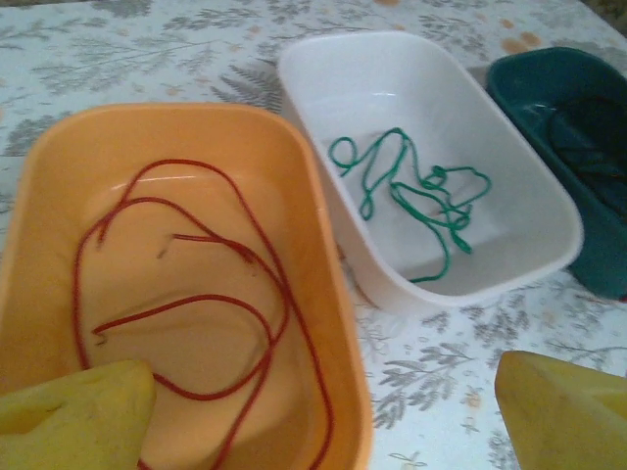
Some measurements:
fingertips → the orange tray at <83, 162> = 0.228m
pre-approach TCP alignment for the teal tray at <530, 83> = right by 0.215m, then up by 0.043m
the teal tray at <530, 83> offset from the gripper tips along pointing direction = 0.347m
